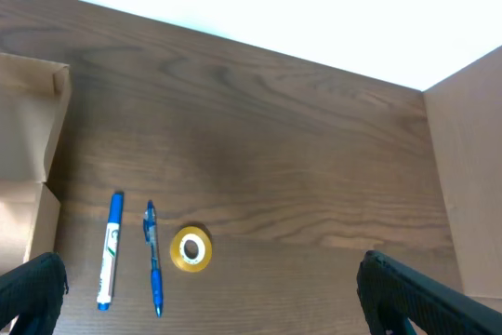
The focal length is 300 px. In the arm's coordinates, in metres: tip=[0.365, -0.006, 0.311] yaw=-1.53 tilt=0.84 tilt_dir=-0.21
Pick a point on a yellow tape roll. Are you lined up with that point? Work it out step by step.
Yellow tape roll: at (191, 264)
Where the gripper would land, going straight down: (143, 283)
Offset right in the picture ≈ 0.059 m
Offset up in the picture ≈ 0.023 m
Picture right, in the arm's axes = (cos(yaw), sin(yaw)) = (cos(-1.53), sin(-1.53)) = (0.041, -0.999)
Picture up, in the arm's axes = (-sin(yaw), cos(yaw)) = (0.999, 0.041)
Move = offset right × picture right + offset up × picture up = 0.059 × (0.041, -0.999) + 0.023 × (0.999, 0.041) = (0.025, -0.058) m
Target = tip + move = (0.365, -0.006) + (0.025, -0.058) = (0.390, -0.064) m
Length of the move = √(0.025² + (-0.058)²) = 0.063 m
Lined up (within 0.02 m)? 0.063 ≥ 0.02, so no
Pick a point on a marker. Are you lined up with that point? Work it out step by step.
Marker: at (113, 226)
Where the gripper would land, going straight down: (143, 283)
Offset right in the picture ≈ -0.043 m
Offset up in the picture ≈ 0.067 m
Picture right, in the arm's axes = (cos(yaw), sin(yaw)) = (cos(-1.53), sin(-1.53)) = (0.041, -0.999)
Picture up, in the arm's axes = (-sin(yaw), cos(yaw)) = (0.999, 0.041)
Move = offset right × picture right + offset up × picture up = -0.043 × (0.041, -0.999) + 0.067 × (0.999, 0.041) = (0.065, 0.046) m
Target = tip + move = (0.365, -0.006) + (0.065, 0.046) = (0.430, 0.040) m
Length of the move = √(0.065² + 0.046²) = 0.080 m
Lined up (within 0.02 m)? 0.080 ≥ 0.02, so no
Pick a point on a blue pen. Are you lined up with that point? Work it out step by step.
Blue pen: at (151, 213)
Where the gripper would land, going straight down: (143, 283)
Offset right in the picture ≈ 0.003 m
Offset up in the picture ≈ 0.089 m
Picture right, in the arm's axes = (cos(yaw), sin(yaw)) = (cos(-1.53), sin(-1.53)) = (0.041, -0.999)
Picture up, in the arm's axes = (-sin(yaw), cos(yaw)) = (0.999, 0.041)
Move = offset right × picture right + offset up × picture up = 0.003 × (0.041, -0.999) + 0.089 × (0.999, 0.041) = (0.089, 0.001) m
Target = tip + move = (0.365, -0.006) + (0.089, 0.001) = (0.454, -0.005) m
Length of the move = √(0.089² + 0.001²) = 0.089 m
Lined up (within 0.02 m)? 0.089 ≥ 0.02, so no
